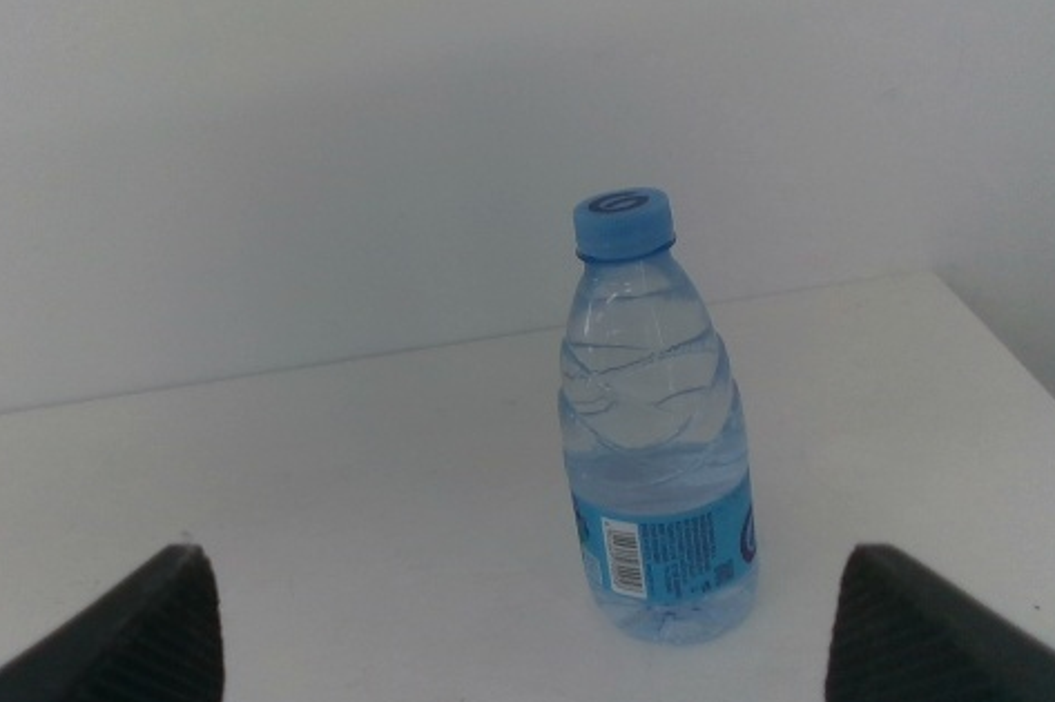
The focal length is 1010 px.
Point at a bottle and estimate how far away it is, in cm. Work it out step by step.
Pixel: (656, 424)
Edge pixels: (618, 190), (683, 642)
Apparent span = √((683 - 618)² + (642 - 190)²) = 457 px
Real span ≈ 16.4 cm
Depth = focal length × real span / apparent span = 1010 × 16.4 / 457 = 36.2 cm
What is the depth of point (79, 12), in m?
0.582
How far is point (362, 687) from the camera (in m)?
0.382
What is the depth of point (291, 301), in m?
0.658
